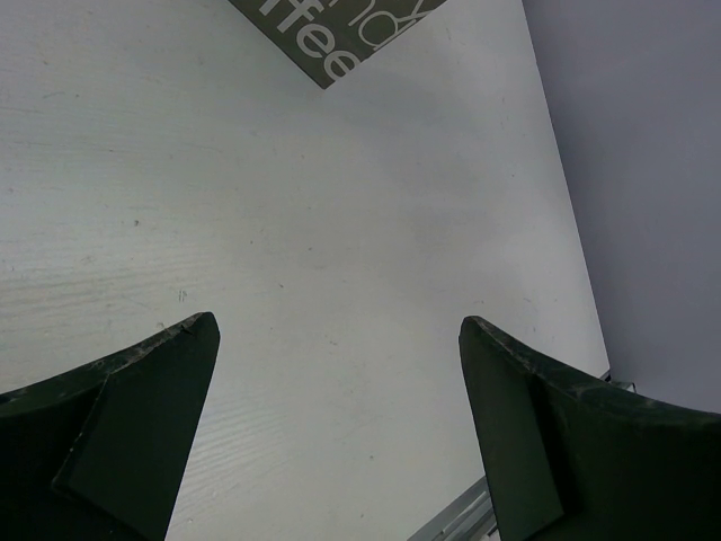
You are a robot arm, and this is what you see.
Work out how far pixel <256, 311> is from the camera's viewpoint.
10.7 inches
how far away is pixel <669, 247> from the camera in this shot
26.0 inches
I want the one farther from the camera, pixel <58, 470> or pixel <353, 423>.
pixel <353, 423>
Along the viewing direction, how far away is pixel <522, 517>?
3.7 inches
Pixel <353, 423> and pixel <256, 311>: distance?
4.2 inches
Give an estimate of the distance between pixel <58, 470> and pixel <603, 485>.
3.3 inches
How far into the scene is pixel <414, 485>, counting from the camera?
13.3 inches
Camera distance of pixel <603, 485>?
2.5 inches
